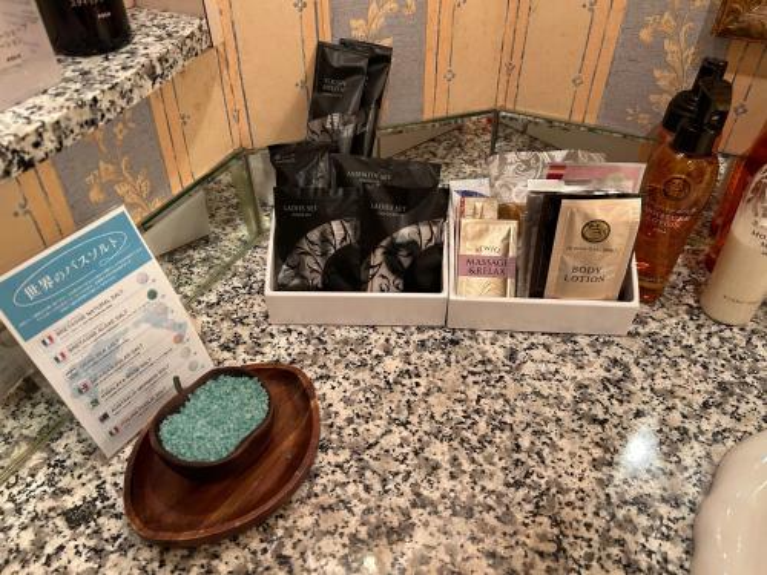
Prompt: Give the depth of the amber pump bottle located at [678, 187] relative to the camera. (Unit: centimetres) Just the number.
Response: 71.7

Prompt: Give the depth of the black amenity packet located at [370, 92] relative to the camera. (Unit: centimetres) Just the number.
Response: 79.0

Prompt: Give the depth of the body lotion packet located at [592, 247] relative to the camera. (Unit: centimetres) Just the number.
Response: 69.9

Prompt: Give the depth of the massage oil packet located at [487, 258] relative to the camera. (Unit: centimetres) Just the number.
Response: 73.1

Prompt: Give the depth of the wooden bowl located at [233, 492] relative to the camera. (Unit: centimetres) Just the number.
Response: 62.6

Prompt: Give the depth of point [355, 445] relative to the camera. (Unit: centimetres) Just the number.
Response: 67.0

